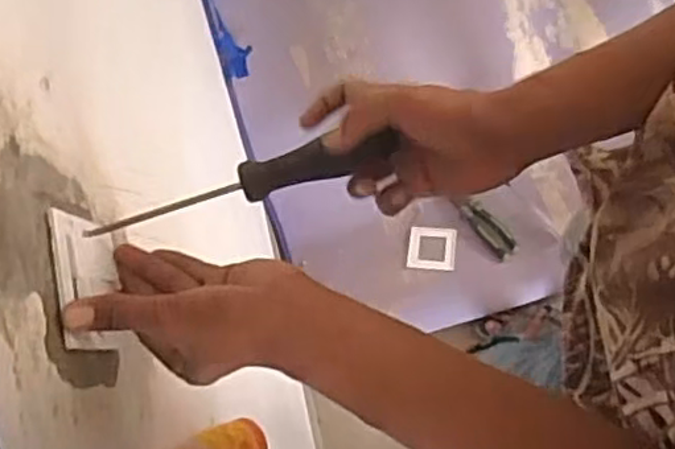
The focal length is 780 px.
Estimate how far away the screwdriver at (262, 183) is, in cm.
50.0
